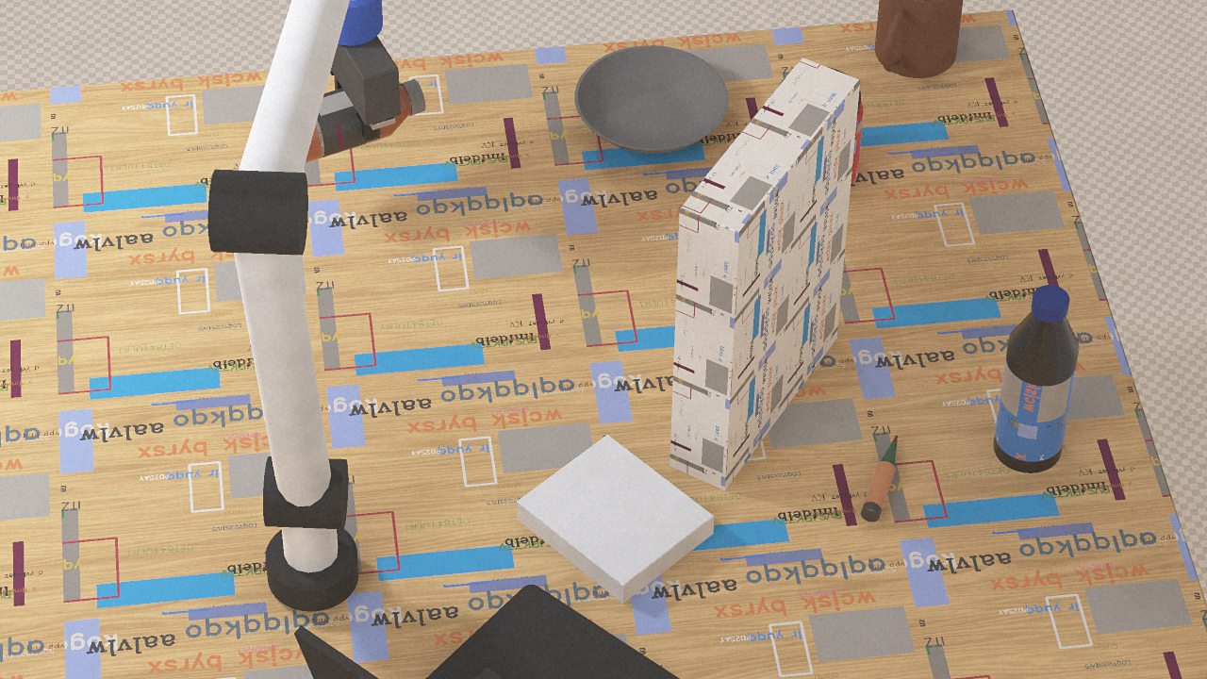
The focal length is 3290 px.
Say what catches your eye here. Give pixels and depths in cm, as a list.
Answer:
- bowl [651, 98]: 308.2 cm
- box [761, 272]: 261.9 cm

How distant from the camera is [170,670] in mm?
2626

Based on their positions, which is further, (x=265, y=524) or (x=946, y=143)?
(x=946, y=143)

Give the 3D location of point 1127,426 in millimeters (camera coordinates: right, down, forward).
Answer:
(448, 75, 2813)

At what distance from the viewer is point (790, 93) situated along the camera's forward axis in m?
2.642

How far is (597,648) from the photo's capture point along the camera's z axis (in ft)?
8.630

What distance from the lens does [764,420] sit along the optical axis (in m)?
2.781

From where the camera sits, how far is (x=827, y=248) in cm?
275.2

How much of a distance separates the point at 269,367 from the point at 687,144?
715mm

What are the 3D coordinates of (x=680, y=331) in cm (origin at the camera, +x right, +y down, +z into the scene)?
(6.2, -0.6, 265.1)

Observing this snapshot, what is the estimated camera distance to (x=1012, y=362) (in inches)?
106.29

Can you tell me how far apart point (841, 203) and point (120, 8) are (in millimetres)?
1726

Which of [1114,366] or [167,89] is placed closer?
[1114,366]

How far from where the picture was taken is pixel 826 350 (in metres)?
2.865

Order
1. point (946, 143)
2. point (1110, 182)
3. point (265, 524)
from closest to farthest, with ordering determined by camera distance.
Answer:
1. point (265, 524)
2. point (946, 143)
3. point (1110, 182)

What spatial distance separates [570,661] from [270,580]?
256mm

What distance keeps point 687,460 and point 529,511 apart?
0.146 metres

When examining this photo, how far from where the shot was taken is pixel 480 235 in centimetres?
296.3
